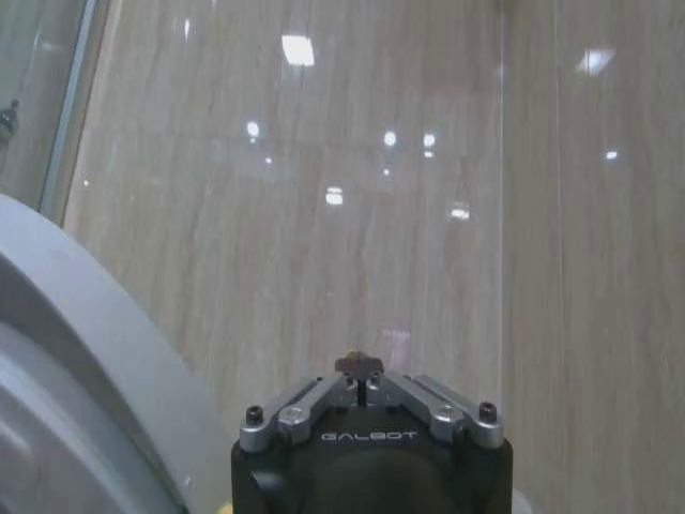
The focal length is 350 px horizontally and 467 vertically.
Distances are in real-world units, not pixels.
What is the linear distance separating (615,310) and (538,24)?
1.752ft

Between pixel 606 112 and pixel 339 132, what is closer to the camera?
pixel 606 112

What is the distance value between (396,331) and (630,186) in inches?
16.69

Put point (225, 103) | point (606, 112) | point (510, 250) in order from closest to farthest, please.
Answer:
point (606, 112), point (510, 250), point (225, 103)

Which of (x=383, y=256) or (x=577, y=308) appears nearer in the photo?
(x=577, y=308)

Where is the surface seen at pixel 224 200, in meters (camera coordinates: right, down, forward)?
(-0.292, -0.114, 0.831)

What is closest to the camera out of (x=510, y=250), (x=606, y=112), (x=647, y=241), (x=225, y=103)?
(x=647, y=241)

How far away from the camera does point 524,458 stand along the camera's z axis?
0.577 m

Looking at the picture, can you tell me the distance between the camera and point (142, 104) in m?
0.918

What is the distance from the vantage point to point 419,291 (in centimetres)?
72.3

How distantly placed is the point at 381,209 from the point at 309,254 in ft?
0.582

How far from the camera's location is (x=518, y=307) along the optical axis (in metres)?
0.680

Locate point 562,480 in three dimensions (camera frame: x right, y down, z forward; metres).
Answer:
(0.294, 0.219, 0.462)

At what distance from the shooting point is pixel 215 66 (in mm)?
923

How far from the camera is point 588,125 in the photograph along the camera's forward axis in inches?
19.40

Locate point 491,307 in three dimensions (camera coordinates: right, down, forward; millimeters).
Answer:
(296, 66, 697)

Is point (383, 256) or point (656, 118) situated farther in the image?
point (383, 256)

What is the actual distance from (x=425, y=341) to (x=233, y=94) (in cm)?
66.8

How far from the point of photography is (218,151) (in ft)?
2.834

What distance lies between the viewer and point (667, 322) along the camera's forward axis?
0.314 meters

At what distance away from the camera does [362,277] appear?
0.745 meters

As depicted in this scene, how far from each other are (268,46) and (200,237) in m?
0.424
